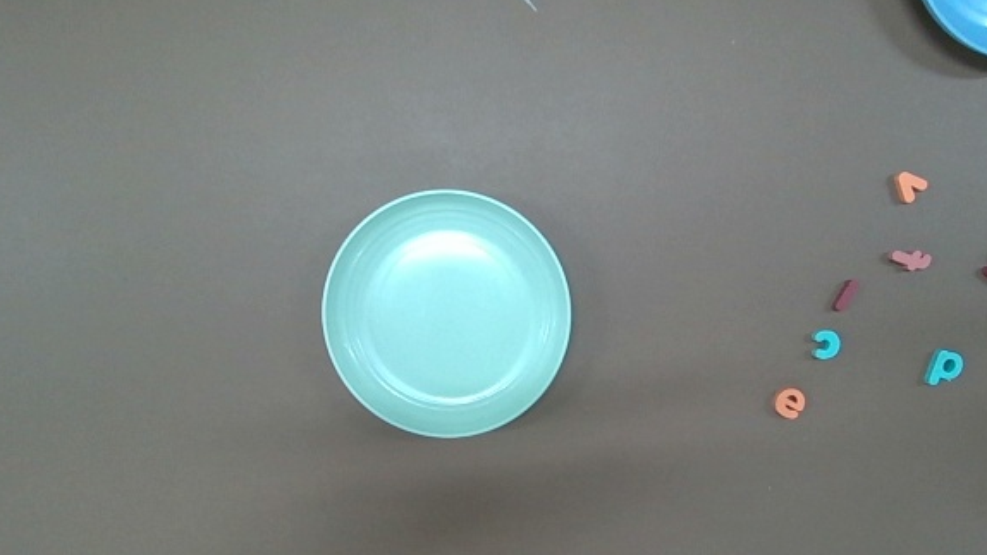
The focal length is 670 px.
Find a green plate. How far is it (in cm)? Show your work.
Location: (444, 313)
Opposite edges: (447, 189), (447, 437)
Size in pixels = 437 - 189 = 248 px
True size ~ 19.8 cm
Distance = focal length * true size / size in pixels = 670 * 19.8 / 248 = 53.5 cm
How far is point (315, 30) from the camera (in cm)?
52.0
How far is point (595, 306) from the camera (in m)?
0.557
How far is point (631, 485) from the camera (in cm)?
58.0
